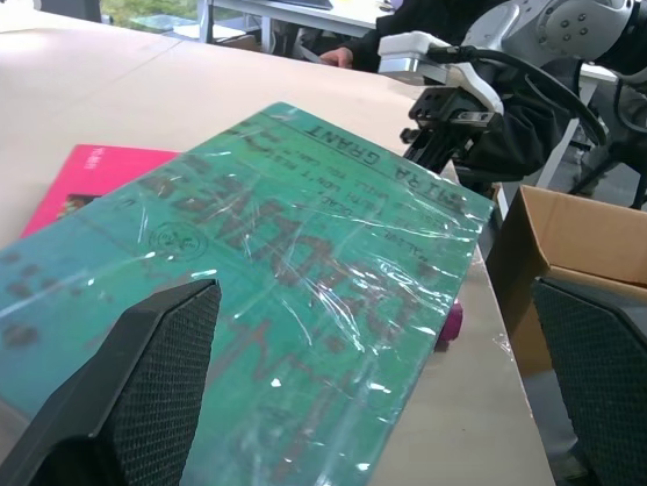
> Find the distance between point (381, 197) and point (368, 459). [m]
around 0.159 metres
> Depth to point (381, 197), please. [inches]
around 10.8 inches
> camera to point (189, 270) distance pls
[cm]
around 20.1 centimetres
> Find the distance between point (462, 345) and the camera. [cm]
around 24.2 centimetres
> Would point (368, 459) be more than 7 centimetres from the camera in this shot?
yep
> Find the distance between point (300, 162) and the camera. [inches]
around 11.2 inches
